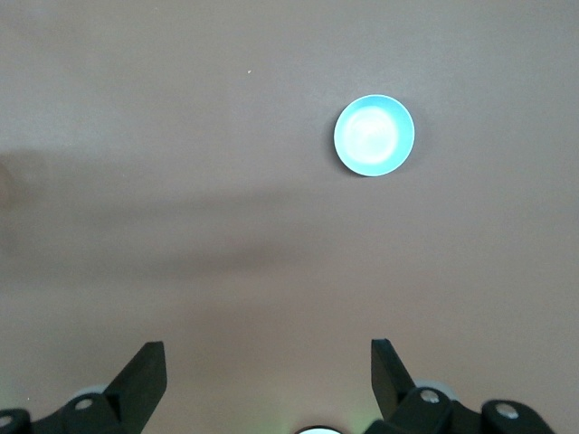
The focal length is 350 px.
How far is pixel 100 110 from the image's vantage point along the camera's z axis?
0.578 metres

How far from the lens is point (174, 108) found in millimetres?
570

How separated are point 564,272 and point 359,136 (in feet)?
1.397

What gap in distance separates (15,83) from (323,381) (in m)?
0.750

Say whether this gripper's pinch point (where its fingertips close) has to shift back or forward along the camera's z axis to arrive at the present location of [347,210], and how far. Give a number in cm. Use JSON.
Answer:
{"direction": "forward", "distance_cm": 43.0}

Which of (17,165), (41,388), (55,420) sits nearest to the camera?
(55,420)

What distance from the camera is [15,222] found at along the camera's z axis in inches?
24.86

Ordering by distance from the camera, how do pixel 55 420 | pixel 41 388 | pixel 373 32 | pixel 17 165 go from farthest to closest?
pixel 41 388
pixel 17 165
pixel 373 32
pixel 55 420

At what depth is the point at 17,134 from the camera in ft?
1.947

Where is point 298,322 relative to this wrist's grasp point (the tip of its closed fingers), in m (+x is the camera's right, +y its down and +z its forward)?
(0.024, 0.131, 0.479)

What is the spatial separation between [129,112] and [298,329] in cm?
47.9

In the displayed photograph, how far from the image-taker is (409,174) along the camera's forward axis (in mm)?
575

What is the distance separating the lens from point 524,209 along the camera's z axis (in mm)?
575

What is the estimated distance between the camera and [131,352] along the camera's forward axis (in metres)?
0.675

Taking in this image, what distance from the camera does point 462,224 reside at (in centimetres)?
58.9

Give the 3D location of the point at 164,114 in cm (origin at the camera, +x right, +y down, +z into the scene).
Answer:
(-21.0, -17.1, 57.3)

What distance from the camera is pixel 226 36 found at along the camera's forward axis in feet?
1.776

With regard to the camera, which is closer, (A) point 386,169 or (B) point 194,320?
(A) point 386,169

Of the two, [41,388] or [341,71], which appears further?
[41,388]

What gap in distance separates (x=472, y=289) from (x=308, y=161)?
0.367 meters

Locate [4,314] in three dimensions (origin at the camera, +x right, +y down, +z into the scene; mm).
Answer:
(-558, 187, 675)

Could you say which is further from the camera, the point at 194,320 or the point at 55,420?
the point at 194,320

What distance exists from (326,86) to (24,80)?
49.5cm

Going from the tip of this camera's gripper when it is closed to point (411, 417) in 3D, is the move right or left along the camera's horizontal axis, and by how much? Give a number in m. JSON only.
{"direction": "right", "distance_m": 0.043}

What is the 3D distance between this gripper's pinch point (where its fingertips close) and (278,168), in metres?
0.444

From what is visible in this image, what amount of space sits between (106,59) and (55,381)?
628mm

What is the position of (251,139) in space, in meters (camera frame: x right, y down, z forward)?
(-0.067, -0.129, 0.575)
